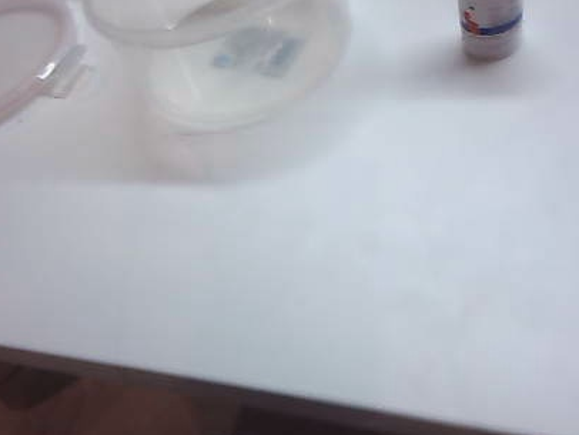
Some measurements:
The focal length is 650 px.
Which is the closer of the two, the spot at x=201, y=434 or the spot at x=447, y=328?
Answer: spot at x=447, y=328
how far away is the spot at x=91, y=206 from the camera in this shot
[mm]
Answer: 372
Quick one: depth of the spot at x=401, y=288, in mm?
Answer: 286
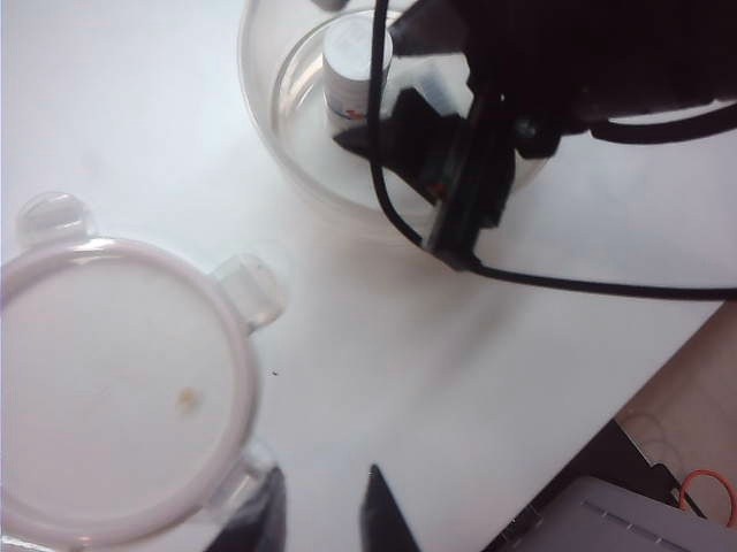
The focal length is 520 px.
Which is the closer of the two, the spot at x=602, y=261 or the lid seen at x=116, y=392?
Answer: lid seen at x=116, y=392
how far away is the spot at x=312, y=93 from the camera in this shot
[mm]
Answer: 305
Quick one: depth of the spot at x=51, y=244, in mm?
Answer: 277
